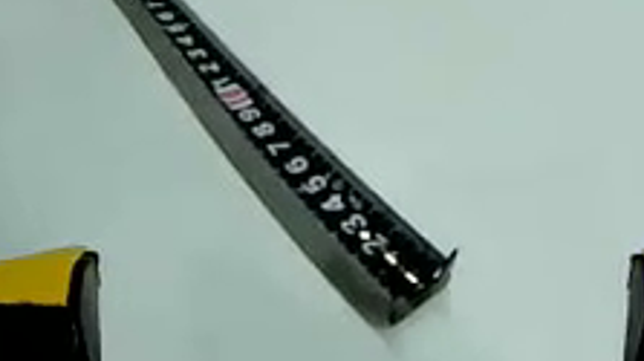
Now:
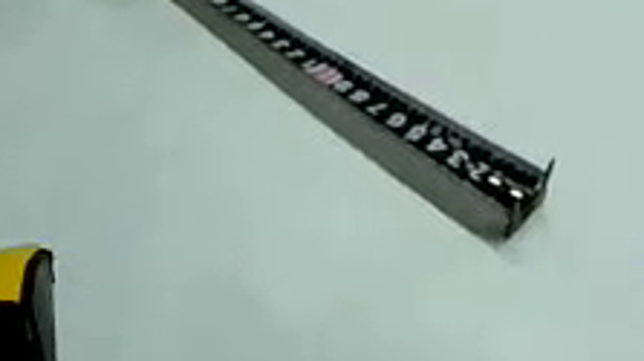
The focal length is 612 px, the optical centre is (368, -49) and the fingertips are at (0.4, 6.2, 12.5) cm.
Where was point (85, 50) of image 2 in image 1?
[14, 32]
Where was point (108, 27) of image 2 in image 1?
[39, 9]
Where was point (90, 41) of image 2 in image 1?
[20, 23]
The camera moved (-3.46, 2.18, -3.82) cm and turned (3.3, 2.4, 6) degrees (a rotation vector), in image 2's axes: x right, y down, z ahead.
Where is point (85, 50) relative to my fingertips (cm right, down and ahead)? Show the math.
In image 1: (14, 32)
Lens distortion: too large to triangulate
Estimated depth ≈ 28.5 cm
Right of the camera ≈ -14.4 cm
Down from the camera ≈ 5.0 cm
From the fingertips = (right, down, depth) − fingertips = (-14.4, 5.0, 28.5) − (0.4, 6.2, 12.5) = (-14.8, -1.2, 16.0) cm
Would the fingertips close on that exact spot? no
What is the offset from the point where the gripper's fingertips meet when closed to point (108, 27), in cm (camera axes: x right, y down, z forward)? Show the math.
In image 1: (39, 9)
Lens distortion: too large to triangulate
Estimated depth ≈ 30.1 cm
Right of the camera ≈ -13.7 cm
Down from the camera ≈ 4.0 cm
From the fingertips = (right, down, depth) − fingertips = (-13.7, 4.0, 30.1) − (0.4, 6.2, 12.5) = (-14.1, -2.2, 17.6) cm
Would the fingertips close on that exact spot? no
